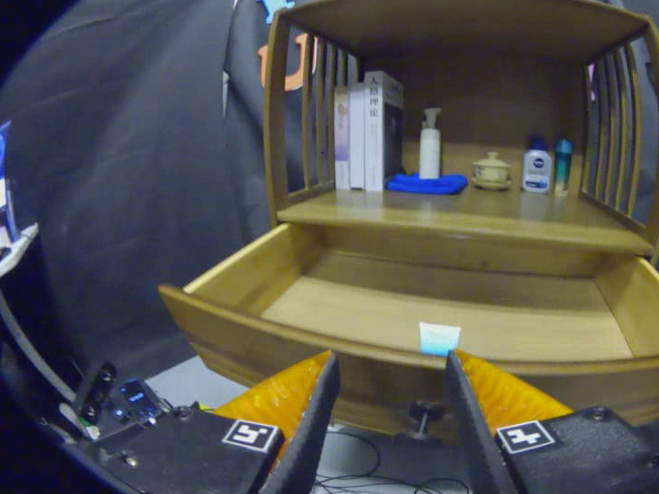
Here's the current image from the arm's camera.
I want the depth gap: how far behind the surface at x=548, y=315 is the surface at x=273, y=168 in centimetres? Leave out the unit. -> 10.4
I want the depth gap: how far behind the surface at x=278, y=280 is the pump bottle at x=430, y=144 in centimetres? Leave out the unit. -> 14.5
I want the depth gap: how far behind the surface at x=585, y=376 is the surface at x=253, y=183 in centimetres? Leave out the unit. -> 108.1
